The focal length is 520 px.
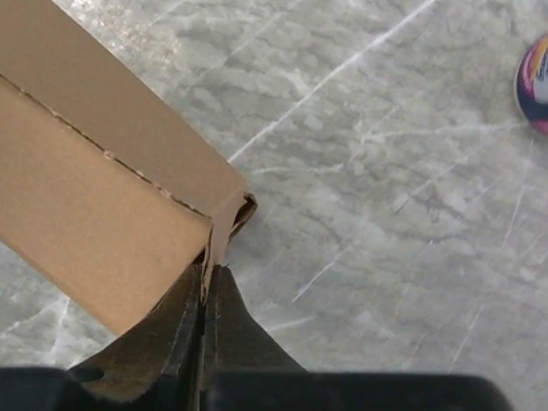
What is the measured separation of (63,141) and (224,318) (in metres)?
0.08

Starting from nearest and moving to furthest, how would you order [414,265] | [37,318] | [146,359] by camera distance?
[146,359] < [37,318] < [414,265]

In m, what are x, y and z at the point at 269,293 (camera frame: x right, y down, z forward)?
(-0.003, 0.046, 0.276)

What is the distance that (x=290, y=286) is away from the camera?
0.28 m

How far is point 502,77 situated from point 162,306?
9.40 inches

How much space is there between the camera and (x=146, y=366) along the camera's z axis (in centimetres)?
7.7

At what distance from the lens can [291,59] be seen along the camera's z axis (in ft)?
0.87

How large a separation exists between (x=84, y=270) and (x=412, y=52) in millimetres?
199

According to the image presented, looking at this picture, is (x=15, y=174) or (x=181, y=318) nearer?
(x=181, y=318)

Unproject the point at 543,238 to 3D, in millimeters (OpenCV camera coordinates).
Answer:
(144, 18, 293)

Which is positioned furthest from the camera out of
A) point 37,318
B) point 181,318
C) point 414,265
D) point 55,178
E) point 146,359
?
point 414,265

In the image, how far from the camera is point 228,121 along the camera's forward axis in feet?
0.87

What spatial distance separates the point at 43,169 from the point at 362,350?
198mm

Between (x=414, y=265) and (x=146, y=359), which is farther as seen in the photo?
(x=414, y=265)

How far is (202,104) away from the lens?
0.858ft

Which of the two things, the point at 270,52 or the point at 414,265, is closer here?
the point at 270,52

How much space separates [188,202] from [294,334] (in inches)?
6.14

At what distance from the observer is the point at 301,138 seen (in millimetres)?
270

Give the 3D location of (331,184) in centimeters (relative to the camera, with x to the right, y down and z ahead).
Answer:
(2.9, -1.1, 27.4)

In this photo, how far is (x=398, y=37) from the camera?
0.27 m

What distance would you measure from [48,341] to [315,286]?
0.14 metres

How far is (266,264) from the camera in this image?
27.4cm

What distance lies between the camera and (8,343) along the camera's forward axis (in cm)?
26.0
